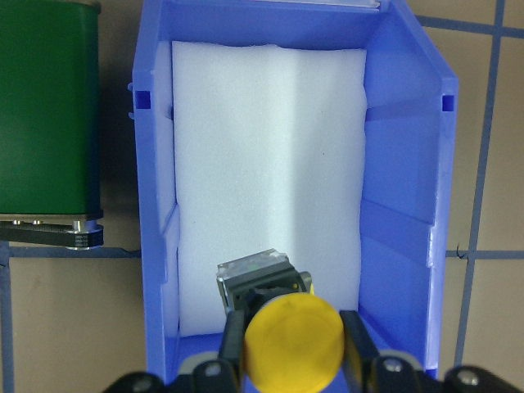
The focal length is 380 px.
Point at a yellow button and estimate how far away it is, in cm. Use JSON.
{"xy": [293, 339], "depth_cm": 13.2}
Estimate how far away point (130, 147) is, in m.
0.350
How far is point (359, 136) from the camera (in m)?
0.352
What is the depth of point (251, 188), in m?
0.343
